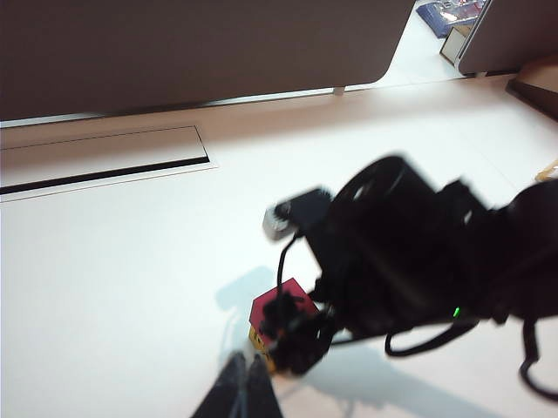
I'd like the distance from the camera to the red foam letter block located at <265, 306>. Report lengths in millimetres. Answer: 376 millimetres.
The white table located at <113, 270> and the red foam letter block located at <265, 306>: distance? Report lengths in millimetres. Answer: 236 millimetres.
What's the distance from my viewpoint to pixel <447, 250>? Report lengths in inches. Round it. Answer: 8 inches.
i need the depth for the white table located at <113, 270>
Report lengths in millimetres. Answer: 503 millimetres.
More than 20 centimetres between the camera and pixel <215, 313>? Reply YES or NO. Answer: YES.
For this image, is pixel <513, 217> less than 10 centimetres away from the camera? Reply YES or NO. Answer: NO.
